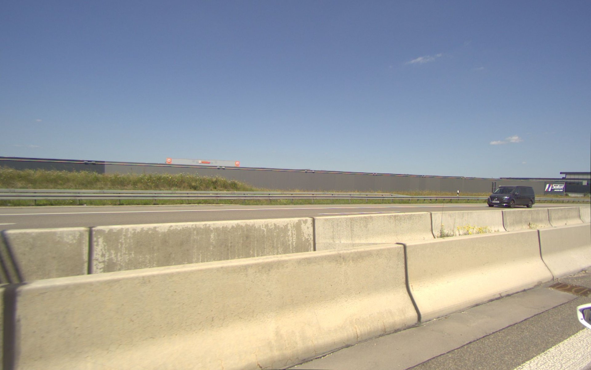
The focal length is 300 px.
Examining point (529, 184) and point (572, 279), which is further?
point (529, 184)

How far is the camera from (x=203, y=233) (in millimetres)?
4711

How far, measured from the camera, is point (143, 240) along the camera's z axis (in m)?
4.26

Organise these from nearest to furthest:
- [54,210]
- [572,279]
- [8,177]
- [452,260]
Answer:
[452,260] → [572,279] → [54,210] → [8,177]

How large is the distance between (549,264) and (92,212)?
15356 mm

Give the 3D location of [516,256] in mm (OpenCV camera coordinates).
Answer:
(3618, 1097, 5000)

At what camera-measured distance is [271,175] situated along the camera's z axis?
71135 mm

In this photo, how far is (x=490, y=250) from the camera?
15.1ft

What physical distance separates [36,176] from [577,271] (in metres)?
25.6

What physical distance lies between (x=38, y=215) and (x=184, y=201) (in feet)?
30.5

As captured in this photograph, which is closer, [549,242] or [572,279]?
[572,279]

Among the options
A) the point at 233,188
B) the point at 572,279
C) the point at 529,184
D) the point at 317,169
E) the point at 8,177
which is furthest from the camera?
the point at 317,169

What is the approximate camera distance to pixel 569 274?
17.8 ft

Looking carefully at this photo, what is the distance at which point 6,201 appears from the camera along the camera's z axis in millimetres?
16433

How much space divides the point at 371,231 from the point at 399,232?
34.8 inches

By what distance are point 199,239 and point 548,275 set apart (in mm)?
5940

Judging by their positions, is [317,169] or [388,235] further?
[317,169]

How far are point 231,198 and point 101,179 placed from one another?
872 cm

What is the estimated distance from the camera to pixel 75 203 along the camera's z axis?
17186 mm

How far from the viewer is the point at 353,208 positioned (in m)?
18.2

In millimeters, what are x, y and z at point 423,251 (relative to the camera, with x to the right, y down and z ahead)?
(1584, 780, 3823)

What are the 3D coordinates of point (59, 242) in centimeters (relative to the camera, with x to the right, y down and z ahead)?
(-299, 67, 381)

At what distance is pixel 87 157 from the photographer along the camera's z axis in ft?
172
